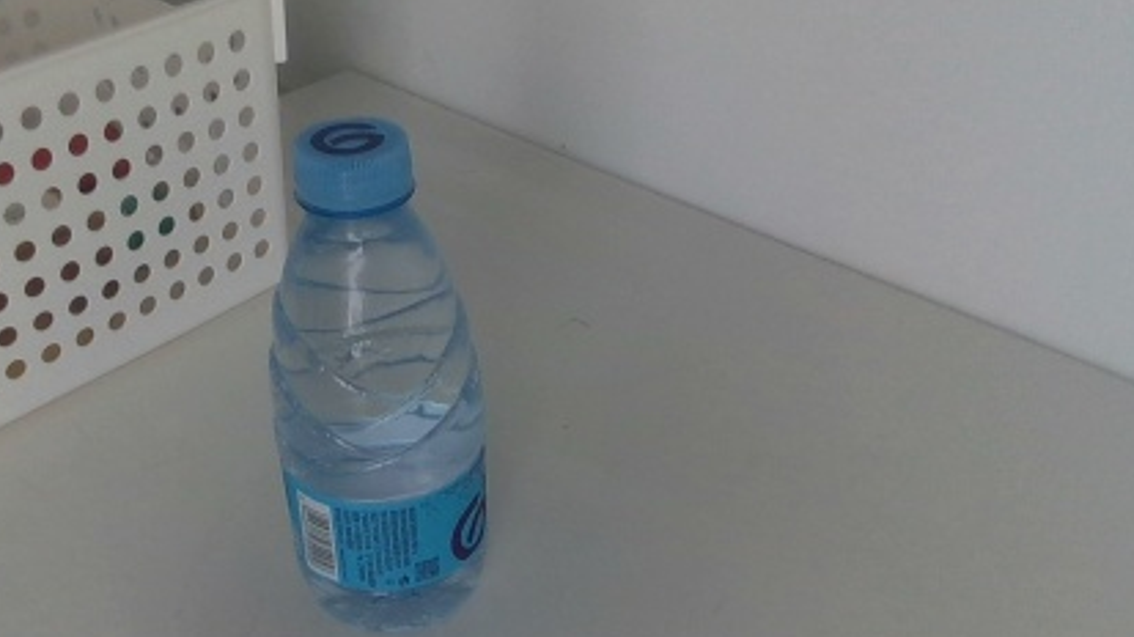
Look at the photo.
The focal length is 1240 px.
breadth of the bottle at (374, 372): 6 centimeters
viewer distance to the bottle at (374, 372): 34 centimeters
